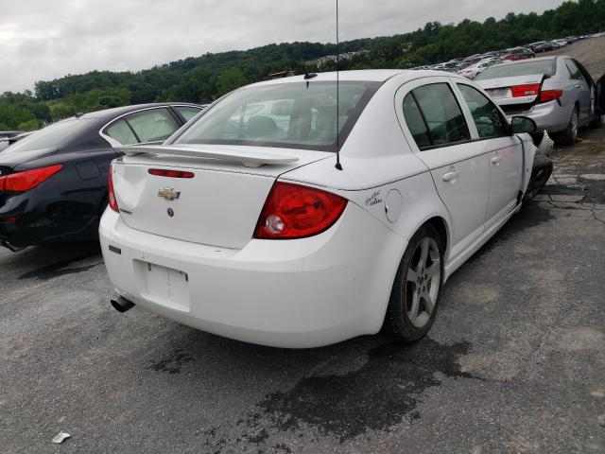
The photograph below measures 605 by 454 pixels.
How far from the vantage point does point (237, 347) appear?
107 inches

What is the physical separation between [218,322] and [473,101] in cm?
248

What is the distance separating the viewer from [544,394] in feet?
6.85

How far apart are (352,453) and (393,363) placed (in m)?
0.65

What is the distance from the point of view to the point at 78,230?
4410 mm

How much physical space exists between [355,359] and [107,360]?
1441 mm

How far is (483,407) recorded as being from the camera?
2.05m

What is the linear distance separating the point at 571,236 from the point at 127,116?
4.45 m

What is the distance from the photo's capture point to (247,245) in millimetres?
2025

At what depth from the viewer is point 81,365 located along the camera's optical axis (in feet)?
8.93

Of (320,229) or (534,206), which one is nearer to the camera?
(320,229)

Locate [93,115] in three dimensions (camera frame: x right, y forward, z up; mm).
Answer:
(-2235, 5039, 1185)

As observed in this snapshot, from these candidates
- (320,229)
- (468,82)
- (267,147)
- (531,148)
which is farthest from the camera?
(531,148)

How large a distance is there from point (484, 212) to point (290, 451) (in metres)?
2.16

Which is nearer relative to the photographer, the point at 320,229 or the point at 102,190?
the point at 320,229

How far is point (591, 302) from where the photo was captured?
284 centimetres

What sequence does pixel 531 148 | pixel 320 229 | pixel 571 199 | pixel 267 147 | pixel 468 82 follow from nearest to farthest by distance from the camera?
pixel 320 229
pixel 267 147
pixel 468 82
pixel 531 148
pixel 571 199

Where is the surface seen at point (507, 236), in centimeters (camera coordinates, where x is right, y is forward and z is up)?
(179, 413, -9)

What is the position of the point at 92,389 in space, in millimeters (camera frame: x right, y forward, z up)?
(-1102, 2475, -850)

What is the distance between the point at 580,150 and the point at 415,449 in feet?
23.0

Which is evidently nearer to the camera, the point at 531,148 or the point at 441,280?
the point at 441,280

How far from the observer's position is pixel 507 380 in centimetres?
221

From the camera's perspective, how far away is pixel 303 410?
2150mm
